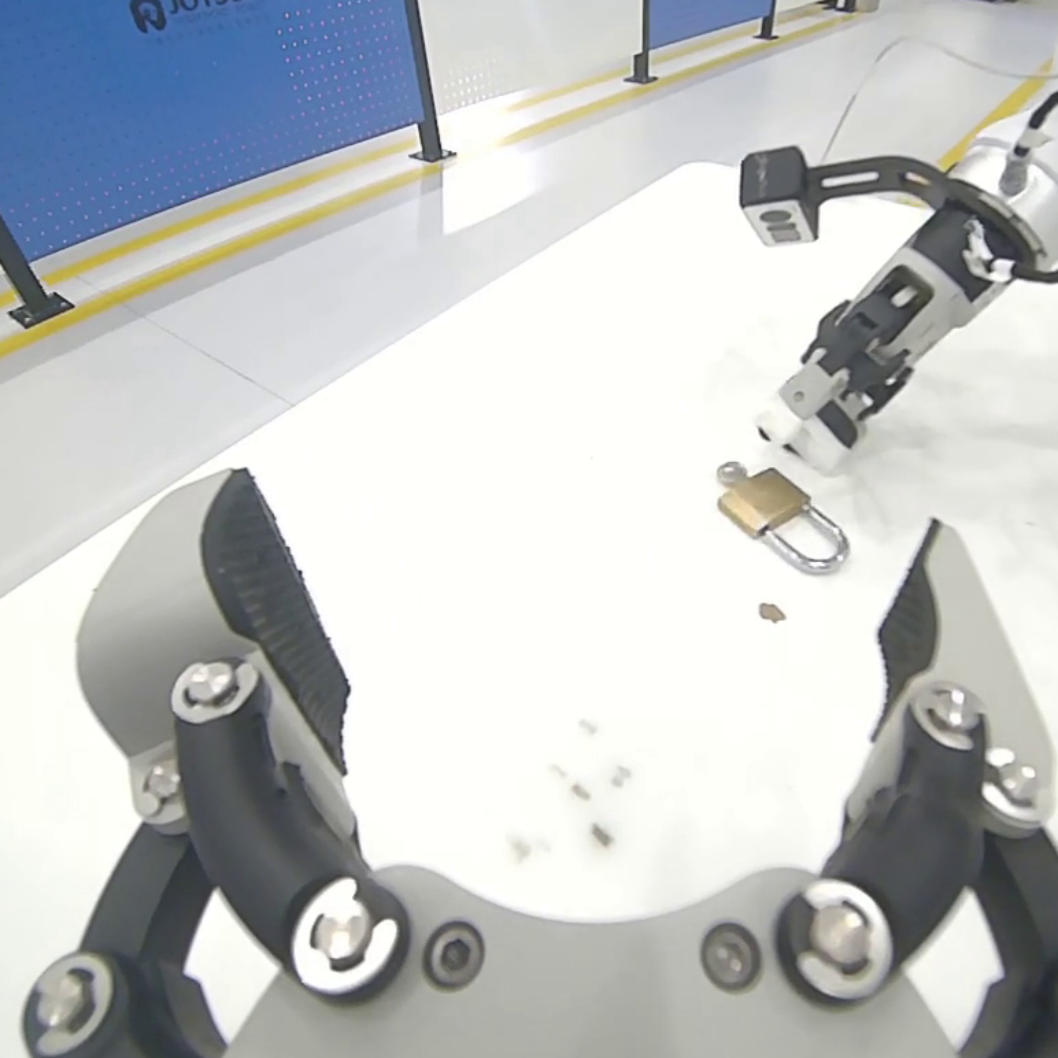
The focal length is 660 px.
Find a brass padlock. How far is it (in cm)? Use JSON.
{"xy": [764, 502], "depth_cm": 38.4}
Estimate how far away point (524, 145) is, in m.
2.620
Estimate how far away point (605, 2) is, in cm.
281.4
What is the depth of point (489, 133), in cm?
268.3
